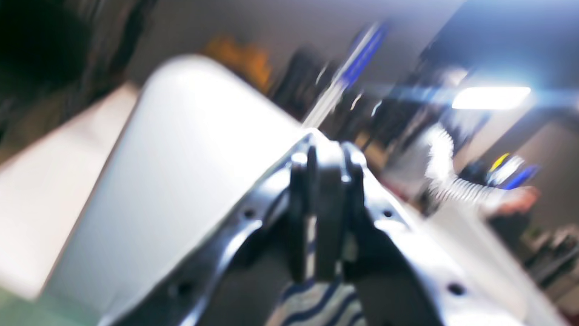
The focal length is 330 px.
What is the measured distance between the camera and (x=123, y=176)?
46.1 centimetres

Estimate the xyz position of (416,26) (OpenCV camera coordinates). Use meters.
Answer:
(1.019, -1.083, 2.613)

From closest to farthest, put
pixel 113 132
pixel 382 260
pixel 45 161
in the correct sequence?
pixel 382 260 → pixel 45 161 → pixel 113 132

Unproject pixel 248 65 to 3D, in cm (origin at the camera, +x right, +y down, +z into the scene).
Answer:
(-27.8, -68.7, 242.2)

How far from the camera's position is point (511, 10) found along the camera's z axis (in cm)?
267.3

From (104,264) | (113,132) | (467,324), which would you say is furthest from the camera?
(113,132)

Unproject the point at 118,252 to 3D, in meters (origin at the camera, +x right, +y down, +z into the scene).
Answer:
(-0.261, 0.138, 0.522)

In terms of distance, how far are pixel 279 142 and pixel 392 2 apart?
2539 mm

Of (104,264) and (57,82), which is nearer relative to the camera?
(104,264)

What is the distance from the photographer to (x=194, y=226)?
495 millimetres

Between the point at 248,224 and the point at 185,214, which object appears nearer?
the point at 248,224

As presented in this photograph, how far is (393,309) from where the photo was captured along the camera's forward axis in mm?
69

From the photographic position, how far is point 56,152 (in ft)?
2.72

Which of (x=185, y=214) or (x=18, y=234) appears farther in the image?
(x=18, y=234)

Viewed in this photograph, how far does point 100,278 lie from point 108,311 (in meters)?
0.08

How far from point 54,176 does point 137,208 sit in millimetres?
412

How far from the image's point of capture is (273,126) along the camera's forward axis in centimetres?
44.0

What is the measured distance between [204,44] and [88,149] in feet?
6.10

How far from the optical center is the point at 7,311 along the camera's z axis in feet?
1.70

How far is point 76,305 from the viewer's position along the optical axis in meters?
0.58

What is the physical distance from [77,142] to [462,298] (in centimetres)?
101.8

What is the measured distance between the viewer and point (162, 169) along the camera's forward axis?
0.45 metres

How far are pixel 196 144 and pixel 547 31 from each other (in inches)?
134.72
